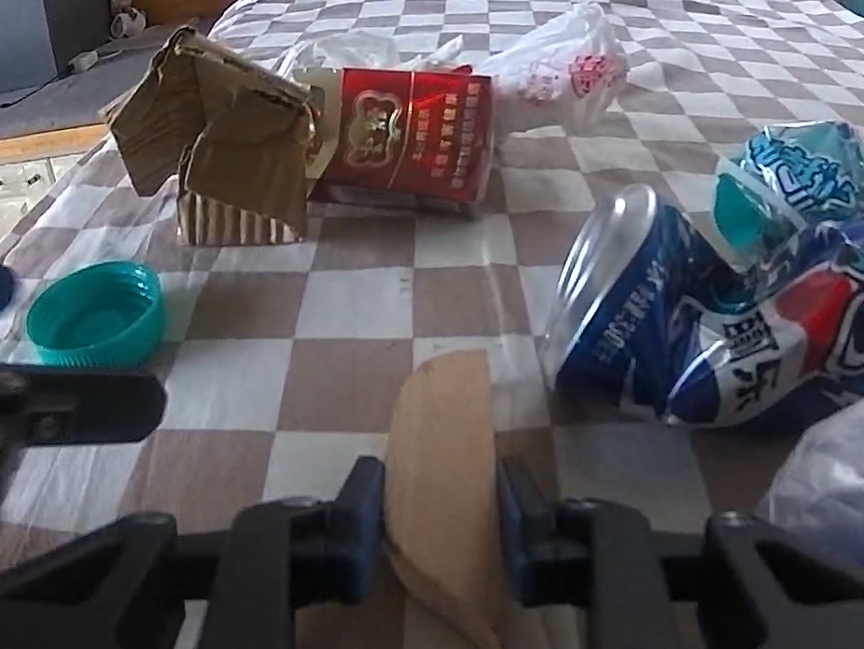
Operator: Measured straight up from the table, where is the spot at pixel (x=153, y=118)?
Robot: around 6.6 cm
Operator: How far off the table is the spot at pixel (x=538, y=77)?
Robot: around 4.8 cm
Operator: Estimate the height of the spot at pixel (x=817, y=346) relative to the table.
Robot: around 4.1 cm
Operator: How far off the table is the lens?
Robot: around 13.9 cm
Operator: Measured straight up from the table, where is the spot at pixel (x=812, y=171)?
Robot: around 4.4 cm
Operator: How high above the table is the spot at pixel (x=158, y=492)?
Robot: around 0.0 cm
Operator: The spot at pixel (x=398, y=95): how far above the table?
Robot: around 4.2 cm
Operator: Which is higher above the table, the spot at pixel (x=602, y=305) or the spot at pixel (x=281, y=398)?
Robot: the spot at pixel (x=602, y=305)
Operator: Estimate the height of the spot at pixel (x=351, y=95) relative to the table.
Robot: around 4.2 cm
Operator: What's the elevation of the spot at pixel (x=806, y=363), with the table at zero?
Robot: around 3.7 cm
